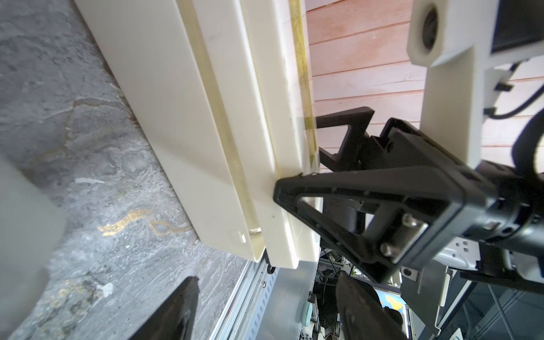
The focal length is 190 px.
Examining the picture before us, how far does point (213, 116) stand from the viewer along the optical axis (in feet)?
0.307

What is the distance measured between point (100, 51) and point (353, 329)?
18.6cm

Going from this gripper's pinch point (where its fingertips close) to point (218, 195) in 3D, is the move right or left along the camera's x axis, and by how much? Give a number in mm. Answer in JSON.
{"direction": "left", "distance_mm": 33}

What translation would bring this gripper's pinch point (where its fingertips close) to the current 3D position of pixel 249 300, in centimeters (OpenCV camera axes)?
(-2.7, 12.8, 19.3)

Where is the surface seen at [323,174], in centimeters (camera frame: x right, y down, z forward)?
(3.0, 0.0, 10.3)

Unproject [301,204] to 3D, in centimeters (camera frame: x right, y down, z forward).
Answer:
(2.0, 1.7, 10.9)

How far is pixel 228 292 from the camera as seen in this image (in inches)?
9.41

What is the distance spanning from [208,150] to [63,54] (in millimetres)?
84

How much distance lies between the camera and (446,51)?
3.56 inches

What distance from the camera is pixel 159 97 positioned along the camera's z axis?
10.0 cm

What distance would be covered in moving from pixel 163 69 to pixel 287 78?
59mm

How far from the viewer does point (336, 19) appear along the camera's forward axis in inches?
17.45

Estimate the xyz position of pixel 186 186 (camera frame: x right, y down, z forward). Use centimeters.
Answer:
(-5.9, 0.9, 14.0)

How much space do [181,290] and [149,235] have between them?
82mm

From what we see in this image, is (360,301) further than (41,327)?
No

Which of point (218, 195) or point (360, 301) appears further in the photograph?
point (218, 195)

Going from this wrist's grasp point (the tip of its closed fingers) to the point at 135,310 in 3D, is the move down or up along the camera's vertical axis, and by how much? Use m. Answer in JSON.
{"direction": "down", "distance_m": 0.042}

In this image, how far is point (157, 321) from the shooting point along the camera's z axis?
0.065 meters

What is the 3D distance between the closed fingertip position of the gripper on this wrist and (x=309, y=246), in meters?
0.048

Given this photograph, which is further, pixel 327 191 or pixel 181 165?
pixel 181 165

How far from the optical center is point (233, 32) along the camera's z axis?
7.3 cm

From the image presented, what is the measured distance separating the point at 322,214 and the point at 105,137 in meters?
0.136

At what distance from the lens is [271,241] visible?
0.457 ft

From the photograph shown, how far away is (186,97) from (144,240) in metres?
0.106

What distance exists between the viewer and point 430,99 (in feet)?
0.402
